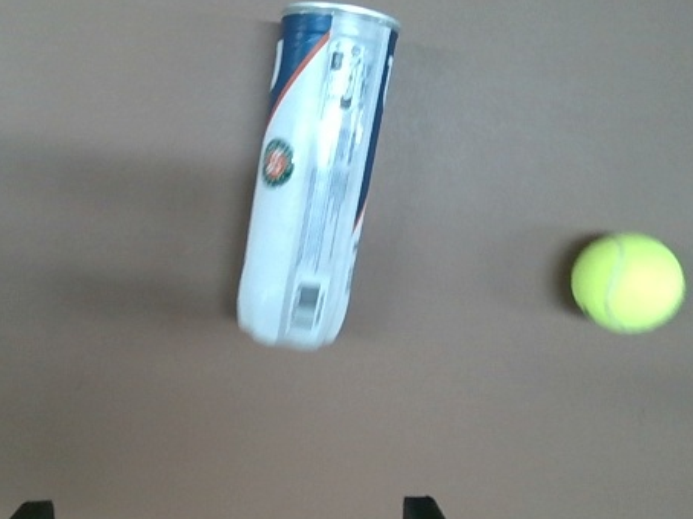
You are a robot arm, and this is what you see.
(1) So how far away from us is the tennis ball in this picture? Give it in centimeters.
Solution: 38.4 cm
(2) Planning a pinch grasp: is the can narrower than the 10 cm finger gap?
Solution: yes
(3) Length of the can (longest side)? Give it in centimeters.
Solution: 20.8 cm
